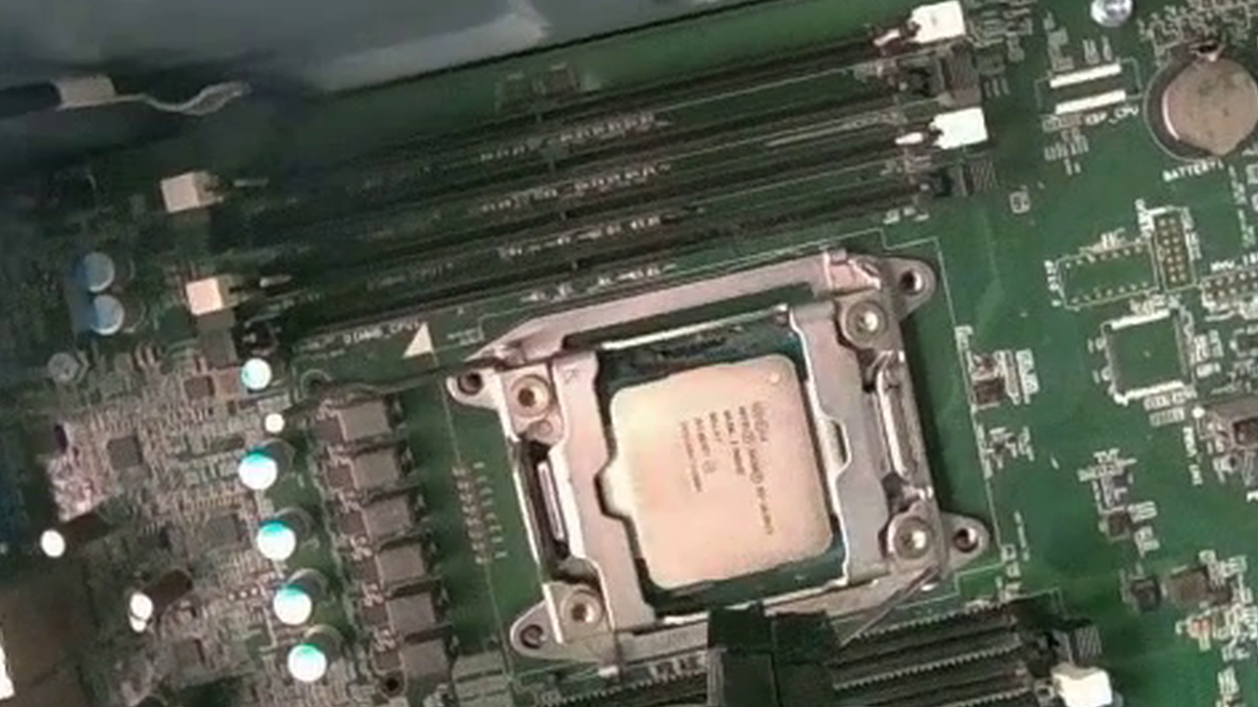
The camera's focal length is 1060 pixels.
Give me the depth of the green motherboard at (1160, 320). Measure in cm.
22.3

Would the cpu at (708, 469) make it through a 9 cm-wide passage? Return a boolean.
True

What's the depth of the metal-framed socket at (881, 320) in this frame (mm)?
215

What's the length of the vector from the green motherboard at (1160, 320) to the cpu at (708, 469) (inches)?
4.0

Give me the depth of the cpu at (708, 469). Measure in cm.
21.5

